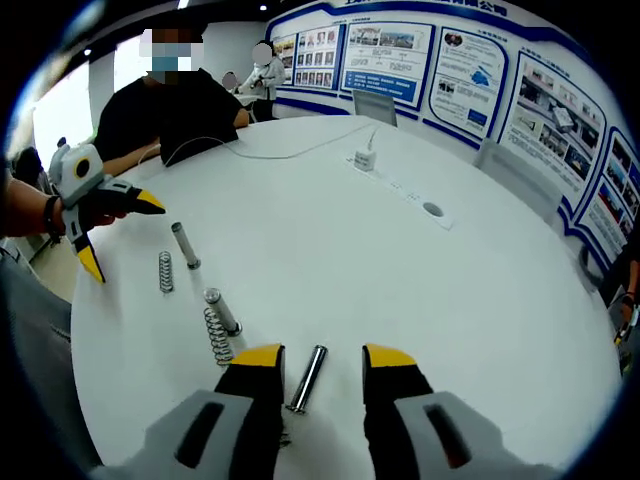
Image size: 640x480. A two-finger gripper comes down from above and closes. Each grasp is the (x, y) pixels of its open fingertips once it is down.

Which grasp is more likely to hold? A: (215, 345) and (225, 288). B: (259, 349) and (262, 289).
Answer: A

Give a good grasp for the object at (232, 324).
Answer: [[194, 331], [254, 299]]

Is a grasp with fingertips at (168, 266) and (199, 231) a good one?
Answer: Yes

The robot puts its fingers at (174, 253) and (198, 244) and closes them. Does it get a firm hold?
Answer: Yes

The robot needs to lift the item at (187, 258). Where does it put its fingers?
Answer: [[169, 253], [202, 241]]

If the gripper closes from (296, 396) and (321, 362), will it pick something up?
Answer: No

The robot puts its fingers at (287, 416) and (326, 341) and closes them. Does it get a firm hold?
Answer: Yes

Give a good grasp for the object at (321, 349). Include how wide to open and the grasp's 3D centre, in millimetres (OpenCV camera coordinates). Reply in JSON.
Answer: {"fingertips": [[289, 371], [330, 387]], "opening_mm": 34, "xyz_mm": [-11, 102, 139]}

